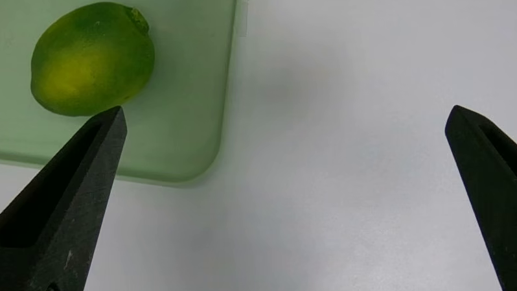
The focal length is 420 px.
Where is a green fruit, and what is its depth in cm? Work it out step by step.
Location: (93, 59)
Edge pixels: (30, 79), (152, 39)
Size in the image = √((152 − 30)² + (79 − 39)²) = 128 px
Real size ≈ 8.0 cm
Depth = focal length × real size ÷ size in the image = 420 × 8.0 ÷ 128 = 26.2 cm
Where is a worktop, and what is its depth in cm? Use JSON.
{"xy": [349, 214], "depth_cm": 29.0}
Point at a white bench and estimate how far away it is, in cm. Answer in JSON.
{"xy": [322, 240], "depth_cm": 29.1}
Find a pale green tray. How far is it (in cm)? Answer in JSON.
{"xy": [181, 115], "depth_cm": 30.5}
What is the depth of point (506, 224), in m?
0.09
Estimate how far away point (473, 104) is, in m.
0.28
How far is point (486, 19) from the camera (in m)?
0.28
